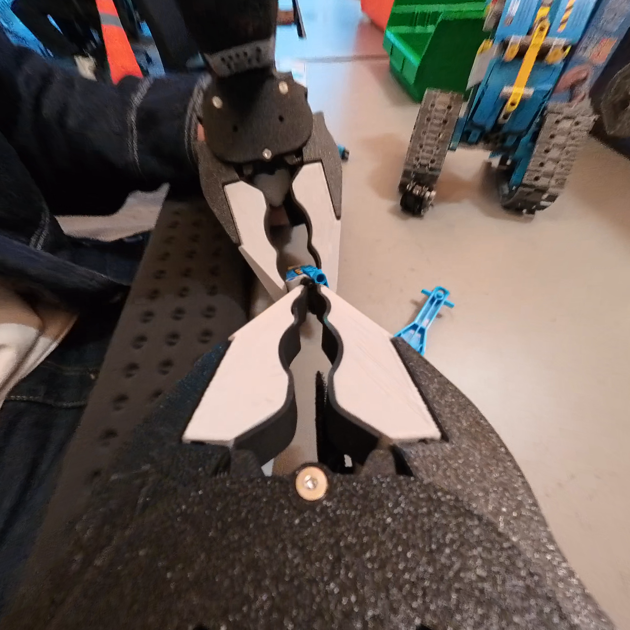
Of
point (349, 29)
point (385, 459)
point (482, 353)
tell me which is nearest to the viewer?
point (385, 459)

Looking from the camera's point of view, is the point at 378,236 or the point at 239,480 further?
the point at 378,236

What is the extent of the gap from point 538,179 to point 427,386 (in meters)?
0.307

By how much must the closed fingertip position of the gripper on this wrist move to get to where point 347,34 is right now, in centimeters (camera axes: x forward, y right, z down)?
(53.1, 8.5, -71.0)

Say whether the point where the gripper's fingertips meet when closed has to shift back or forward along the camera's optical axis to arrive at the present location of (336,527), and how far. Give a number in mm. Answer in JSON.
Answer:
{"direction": "back", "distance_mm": 107}

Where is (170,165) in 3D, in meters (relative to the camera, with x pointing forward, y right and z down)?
(0.281, -0.154, -0.159)

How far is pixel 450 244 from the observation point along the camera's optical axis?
0.889 feet

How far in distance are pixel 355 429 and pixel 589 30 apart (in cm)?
63.0

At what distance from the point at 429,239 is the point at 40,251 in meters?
0.349

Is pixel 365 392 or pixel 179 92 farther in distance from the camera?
pixel 179 92

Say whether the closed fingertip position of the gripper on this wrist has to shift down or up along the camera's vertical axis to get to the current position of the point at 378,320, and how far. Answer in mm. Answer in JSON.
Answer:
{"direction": "down", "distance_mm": 20}

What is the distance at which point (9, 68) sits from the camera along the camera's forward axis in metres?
0.244

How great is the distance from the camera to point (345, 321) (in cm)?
10.4

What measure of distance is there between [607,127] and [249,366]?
1.916ft

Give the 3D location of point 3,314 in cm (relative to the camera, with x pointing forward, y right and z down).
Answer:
(23.1, -27.3, 0.0)

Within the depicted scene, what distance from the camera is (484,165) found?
13.81 inches

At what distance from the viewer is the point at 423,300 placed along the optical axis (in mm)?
233

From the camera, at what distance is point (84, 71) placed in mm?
2216

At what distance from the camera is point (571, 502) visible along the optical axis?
15.4cm

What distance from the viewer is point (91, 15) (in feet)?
6.777

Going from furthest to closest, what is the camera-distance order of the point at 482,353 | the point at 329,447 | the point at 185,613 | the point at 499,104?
the point at 499,104
the point at 482,353
the point at 329,447
the point at 185,613

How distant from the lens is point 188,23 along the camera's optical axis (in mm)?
118

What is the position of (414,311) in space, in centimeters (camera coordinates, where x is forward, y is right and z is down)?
(22.8, 8.6, -0.3)

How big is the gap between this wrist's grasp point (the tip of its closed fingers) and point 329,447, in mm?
94

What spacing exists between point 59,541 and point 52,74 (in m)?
0.402

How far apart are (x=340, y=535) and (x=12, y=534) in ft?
1.057
